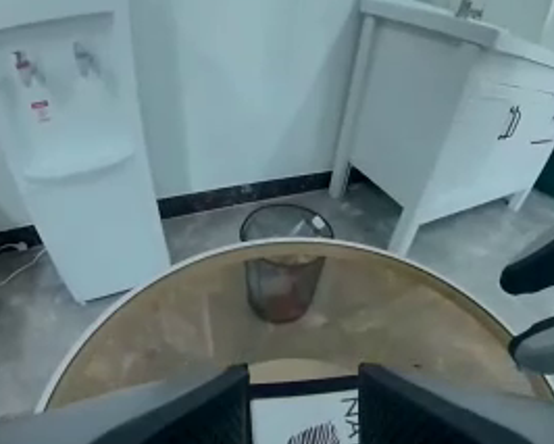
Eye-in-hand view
Between the surface at (313, 119) and the surface at (350, 82), what's the distance? (in centimetres) Return JSON.
Answer:
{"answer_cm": 20.0}
If you measured straight from the surface at (328, 82) to the surface at (405, 155) with a ruler, what would you get? (in centimetres) Return JSON.
Answer:
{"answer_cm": 38.5}
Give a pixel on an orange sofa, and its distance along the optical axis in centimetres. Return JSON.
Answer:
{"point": null, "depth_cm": null}
